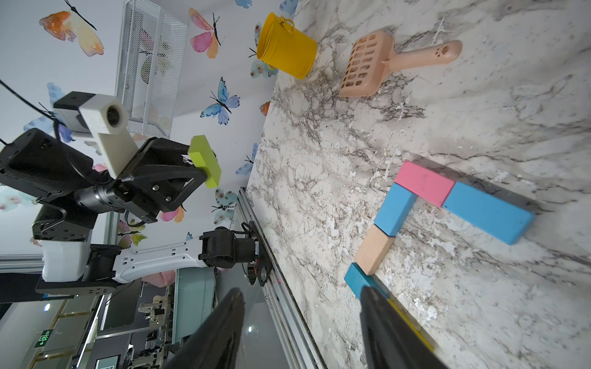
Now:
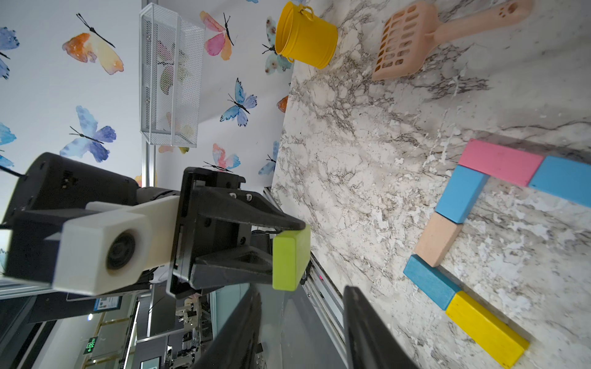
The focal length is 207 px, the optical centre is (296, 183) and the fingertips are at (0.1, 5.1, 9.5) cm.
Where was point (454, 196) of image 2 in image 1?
[388, 210]
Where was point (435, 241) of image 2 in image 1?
[370, 251]
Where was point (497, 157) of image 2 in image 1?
[422, 179]
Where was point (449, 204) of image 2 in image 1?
[384, 218]
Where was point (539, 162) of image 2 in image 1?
[451, 186]
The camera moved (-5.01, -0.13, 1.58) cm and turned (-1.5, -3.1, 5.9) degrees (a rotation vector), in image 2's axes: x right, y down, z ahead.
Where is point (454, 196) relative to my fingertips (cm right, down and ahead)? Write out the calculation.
In image 1: (388, 210)
Lens distortion: small
Without the rotation = (388, 210) rotated by (1.5, 3.1, -5.9) degrees = (404, 195)
Parallax in x = 404 - 454 = -50 px
Pixels from centre = 404 - 296 = 108 px
Depth = (focal length * move right - pixels from centre * move ahead) / parallax = (207 * (-5.01) - 108 * 1.58) / (-50) = (-1037.07 - 170.64) / (-50) = -1207.71 / (-50) = 24.2 cm
Right of the camera = (x - centre x) * depth / focal length = (454 - 296) * 24.2 / 207 = 18.5 cm
Down from the camera = (y - centre y) * depth / focal length = (196 - 183) * 24.2 / 207 = 1.5 cm
Offset = (right, down, depth) - fingertips = (18.5, 1.5, 24.2) - (0.1, 5.1, 9.5) = (18.4, -3.6, 14.7) cm
If I closed now, would that point be between the fingertips? no
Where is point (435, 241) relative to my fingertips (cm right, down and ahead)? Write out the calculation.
In image 1: (370, 251)
Lens distortion: small
Without the rotation = (370, 251) rotated by (1.5, 3.1, -5.9) degrees = (389, 238)
Parallax in x = 389 - 435 = -46 px
Pixels from centre = 389 - 296 = 93 px
Depth = (focal length * move right - pixels from centre * move ahead) / parallax = (207 * (-5.01) - 93 * 1.58) / (-46) = (-1037.07 - 146.94) / (-46) = -1184.01 / (-46) = 25.7 cm
Right of the camera ~ 17.2 cm
Down from the camera ~ 6.7 cm
Offset = (right, down, depth) - fingertips = (17.2, 6.7, 25.7) - (0.1, 5.1, 9.5) = (17.1, 1.6, 16.2) cm
If I closed now, would that point be between the fingertips? no
